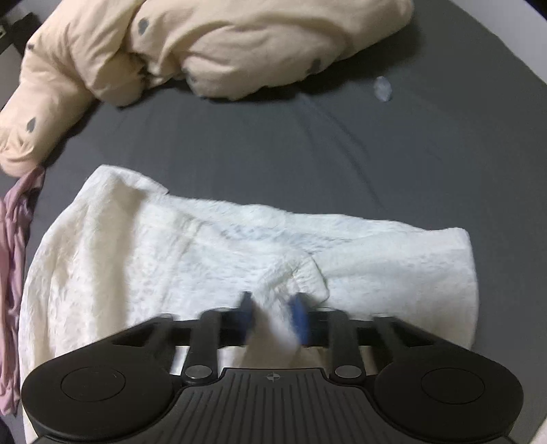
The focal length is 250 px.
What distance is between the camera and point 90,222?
19.1cm

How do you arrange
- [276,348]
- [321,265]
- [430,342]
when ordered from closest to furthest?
1. [430,342]
2. [276,348]
3. [321,265]

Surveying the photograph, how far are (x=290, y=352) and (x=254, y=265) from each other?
0.069m

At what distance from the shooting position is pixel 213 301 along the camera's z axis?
0.565ft

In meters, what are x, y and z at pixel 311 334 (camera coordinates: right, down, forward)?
(0.015, 0.037, 0.089)

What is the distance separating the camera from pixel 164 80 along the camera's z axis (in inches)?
11.28

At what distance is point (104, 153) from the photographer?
26.8 centimetres

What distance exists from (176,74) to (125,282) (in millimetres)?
265

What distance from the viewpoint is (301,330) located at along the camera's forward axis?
94 millimetres

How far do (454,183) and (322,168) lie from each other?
0.137 meters

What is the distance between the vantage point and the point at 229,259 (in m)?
0.188

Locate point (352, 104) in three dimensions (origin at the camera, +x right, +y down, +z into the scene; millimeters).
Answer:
(90, -145, 249)

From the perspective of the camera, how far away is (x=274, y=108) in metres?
0.256

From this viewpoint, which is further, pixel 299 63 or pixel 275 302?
pixel 299 63

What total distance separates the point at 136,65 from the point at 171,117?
11.0 cm

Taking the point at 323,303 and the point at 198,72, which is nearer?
the point at 323,303

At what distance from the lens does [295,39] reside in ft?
0.627

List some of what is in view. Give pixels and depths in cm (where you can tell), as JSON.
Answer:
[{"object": "white lace garment", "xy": [143, 259]}, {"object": "dark grey bed", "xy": [273, 146], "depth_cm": 23.5}, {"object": "pink garment", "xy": [13, 239]}, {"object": "beige heart-print duvet", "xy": [191, 44], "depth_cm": 20.1}]
